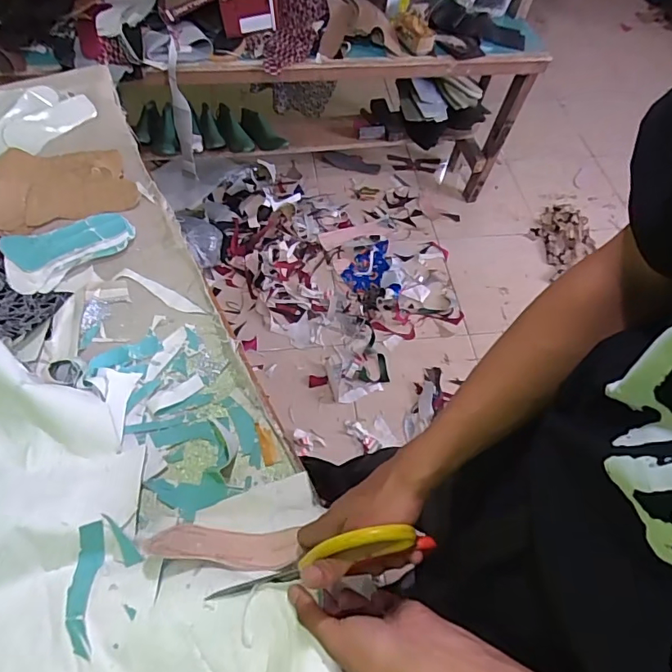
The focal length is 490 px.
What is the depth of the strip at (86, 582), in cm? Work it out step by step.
Edges: (94, 521), (75, 654)
Actual span ≈ 13.2 cm
Span in pixels = √((94 - 75)² + (654 - 521)²) = 134 px
Depth = focal length · actual span / span in pixels = 490 · 13.2 / 134 = 48.3 cm
